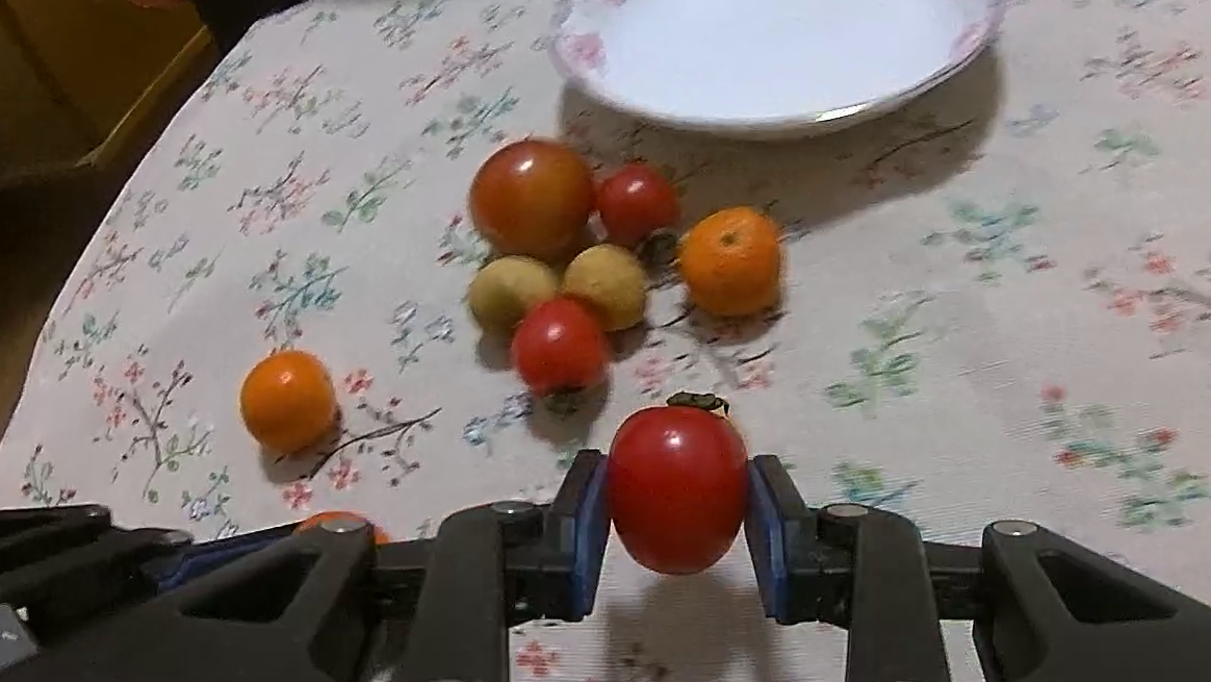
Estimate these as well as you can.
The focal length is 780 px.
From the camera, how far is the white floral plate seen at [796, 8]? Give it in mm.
~327 mm

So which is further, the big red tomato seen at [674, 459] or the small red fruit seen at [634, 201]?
the small red fruit

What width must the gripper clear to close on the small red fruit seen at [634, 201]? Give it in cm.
~2.6 cm

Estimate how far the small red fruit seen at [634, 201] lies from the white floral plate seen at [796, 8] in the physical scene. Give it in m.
~0.140 m

